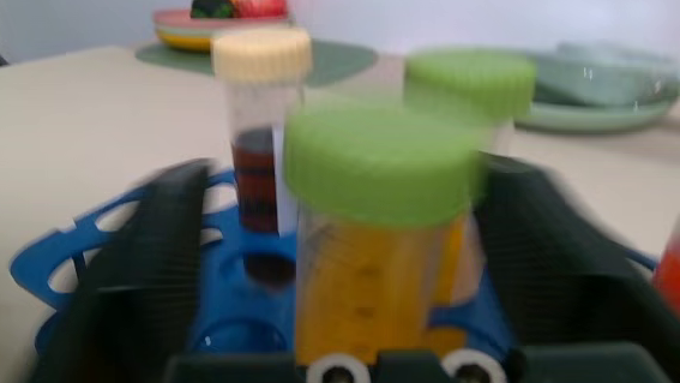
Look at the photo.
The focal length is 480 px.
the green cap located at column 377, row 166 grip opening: 35 millimeters
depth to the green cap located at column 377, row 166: 78 millimeters
